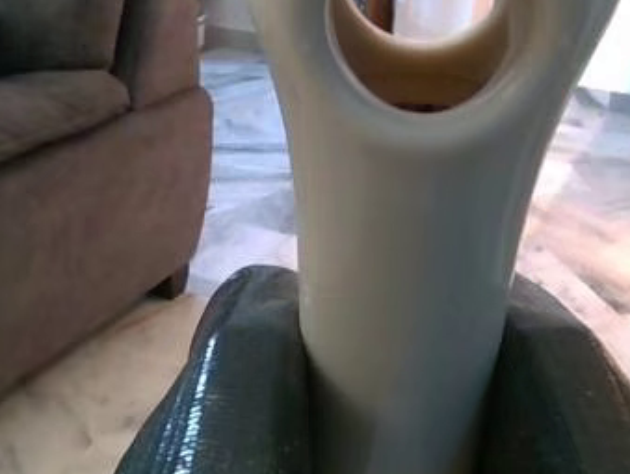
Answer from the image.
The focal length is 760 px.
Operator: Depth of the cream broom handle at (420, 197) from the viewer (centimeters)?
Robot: 6.2cm
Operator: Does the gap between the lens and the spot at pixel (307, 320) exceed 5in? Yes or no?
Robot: no
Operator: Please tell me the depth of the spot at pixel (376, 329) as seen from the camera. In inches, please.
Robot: 2.7in
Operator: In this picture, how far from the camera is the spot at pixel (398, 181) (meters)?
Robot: 0.061m
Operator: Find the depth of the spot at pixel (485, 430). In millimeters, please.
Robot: 82mm
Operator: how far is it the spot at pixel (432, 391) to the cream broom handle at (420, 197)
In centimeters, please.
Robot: 2.1cm
